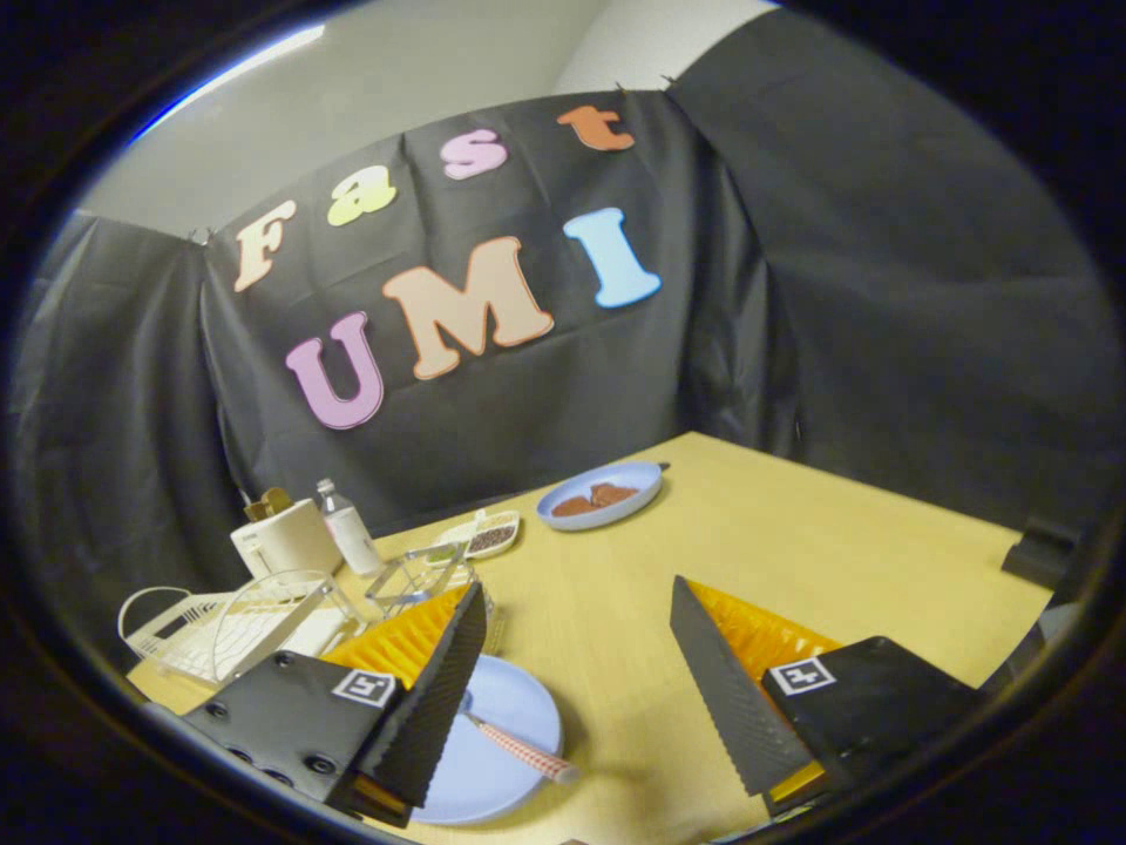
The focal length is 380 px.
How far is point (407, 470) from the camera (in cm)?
94.8
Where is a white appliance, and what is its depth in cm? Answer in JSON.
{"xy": [285, 543], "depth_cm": 48.4}
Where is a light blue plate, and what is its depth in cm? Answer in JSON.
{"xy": [635, 473], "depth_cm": 60.2}
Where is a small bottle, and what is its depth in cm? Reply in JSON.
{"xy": [343, 520], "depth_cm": 52.1}
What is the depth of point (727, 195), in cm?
77.6
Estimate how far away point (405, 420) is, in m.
0.926
